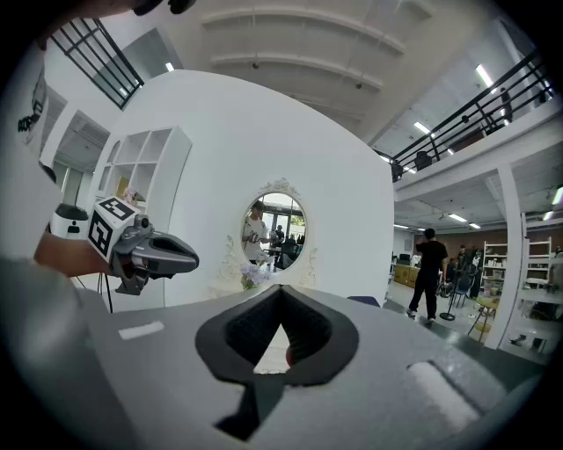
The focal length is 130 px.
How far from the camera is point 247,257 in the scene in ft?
2.930

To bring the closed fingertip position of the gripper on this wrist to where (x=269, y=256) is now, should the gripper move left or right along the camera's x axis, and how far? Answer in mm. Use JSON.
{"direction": "left", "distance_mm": 73}

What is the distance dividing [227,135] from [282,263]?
1101 millimetres

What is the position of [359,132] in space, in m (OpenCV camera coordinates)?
(2.838, -3.275, 3.872)

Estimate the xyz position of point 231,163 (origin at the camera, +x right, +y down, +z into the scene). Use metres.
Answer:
(-0.372, -0.450, 0.924)

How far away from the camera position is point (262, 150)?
941 millimetres

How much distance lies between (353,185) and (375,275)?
0.762 m

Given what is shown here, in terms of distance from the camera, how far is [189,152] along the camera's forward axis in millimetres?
926

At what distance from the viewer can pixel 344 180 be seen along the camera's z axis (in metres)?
0.959

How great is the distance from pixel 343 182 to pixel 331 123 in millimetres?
603

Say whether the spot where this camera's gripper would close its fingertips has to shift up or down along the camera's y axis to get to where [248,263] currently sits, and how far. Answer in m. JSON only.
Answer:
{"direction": "down", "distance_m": 0.225}

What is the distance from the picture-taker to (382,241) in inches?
37.23

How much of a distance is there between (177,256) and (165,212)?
988mm

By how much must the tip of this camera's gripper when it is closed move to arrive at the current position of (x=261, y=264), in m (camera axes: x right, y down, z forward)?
(-0.129, 0.241, 0.798)

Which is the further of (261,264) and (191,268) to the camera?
(261,264)

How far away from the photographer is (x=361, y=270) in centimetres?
91.2

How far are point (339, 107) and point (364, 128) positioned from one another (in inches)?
45.48

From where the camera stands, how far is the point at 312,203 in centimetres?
92.0

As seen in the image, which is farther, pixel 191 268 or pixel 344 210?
pixel 344 210

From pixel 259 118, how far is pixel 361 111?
15.279 feet

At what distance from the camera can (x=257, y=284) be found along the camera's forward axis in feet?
1.995

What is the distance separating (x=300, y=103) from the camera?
102.1 cm

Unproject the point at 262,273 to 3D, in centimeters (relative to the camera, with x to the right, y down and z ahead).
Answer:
(-9.5, 26.5, 65.5)

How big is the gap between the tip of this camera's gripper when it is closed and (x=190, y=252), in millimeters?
170

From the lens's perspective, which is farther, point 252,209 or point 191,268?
point 252,209
